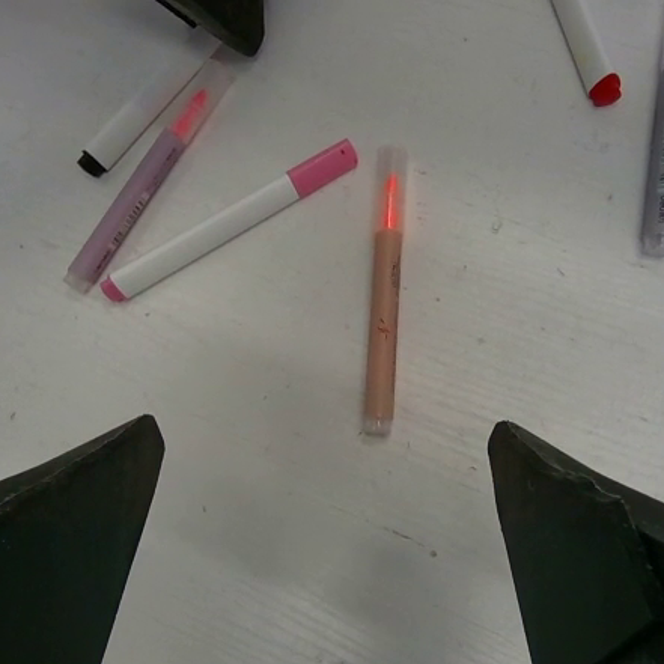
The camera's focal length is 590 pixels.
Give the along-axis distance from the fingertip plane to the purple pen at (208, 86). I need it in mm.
Around 193 mm to go.
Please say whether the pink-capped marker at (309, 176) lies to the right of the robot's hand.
No
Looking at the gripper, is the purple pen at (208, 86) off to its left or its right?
I'd say left.
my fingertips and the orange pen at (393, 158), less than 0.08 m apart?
No
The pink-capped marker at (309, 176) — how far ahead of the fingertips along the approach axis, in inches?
5.5 in.
